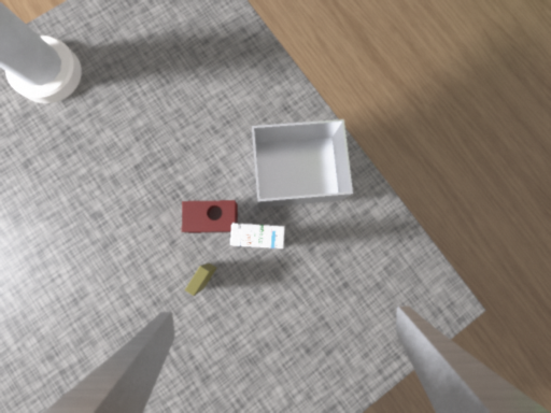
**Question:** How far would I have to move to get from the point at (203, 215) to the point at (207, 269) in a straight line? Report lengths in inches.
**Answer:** 2.6

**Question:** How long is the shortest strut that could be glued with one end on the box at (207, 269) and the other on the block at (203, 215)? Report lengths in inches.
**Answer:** 1.6

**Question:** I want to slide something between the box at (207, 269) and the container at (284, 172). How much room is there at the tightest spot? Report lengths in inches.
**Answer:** 3.8

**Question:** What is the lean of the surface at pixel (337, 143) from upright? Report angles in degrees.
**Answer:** 1

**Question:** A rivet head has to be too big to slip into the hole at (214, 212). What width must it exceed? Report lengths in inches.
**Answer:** 0.8

